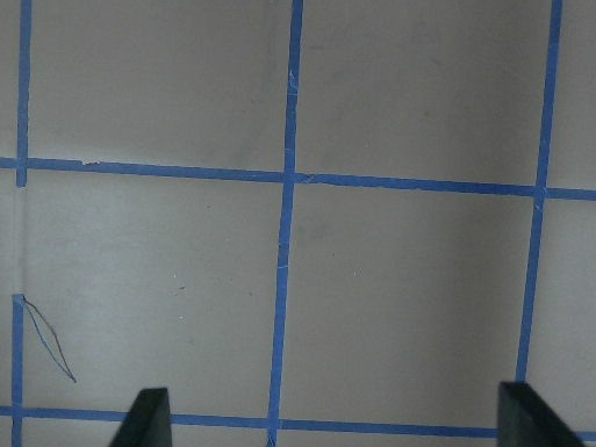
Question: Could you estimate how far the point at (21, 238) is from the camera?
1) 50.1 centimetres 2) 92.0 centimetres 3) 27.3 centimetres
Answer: 1)

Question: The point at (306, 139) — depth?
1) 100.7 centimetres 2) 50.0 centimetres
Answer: 2)

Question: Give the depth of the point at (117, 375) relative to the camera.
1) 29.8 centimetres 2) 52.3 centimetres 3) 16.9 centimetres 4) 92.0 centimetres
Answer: 2)

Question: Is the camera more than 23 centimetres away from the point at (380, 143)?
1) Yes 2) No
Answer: 1)

